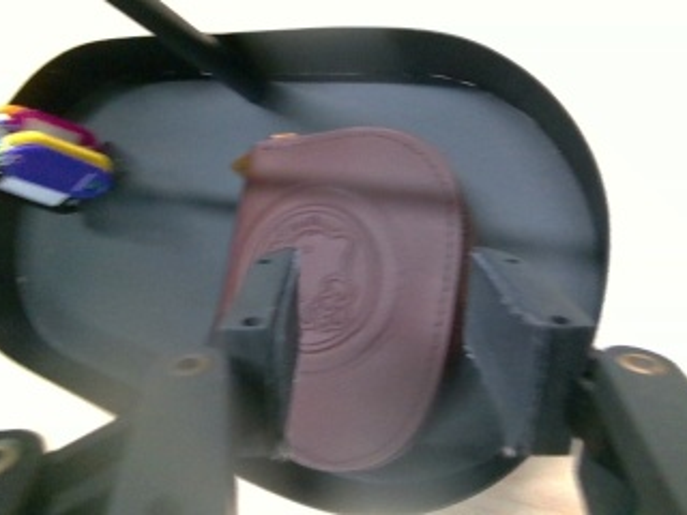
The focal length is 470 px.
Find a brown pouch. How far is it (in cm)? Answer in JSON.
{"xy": [351, 198], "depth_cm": 14.1}
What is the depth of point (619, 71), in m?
0.15
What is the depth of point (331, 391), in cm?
13.0
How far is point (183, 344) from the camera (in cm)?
20.2
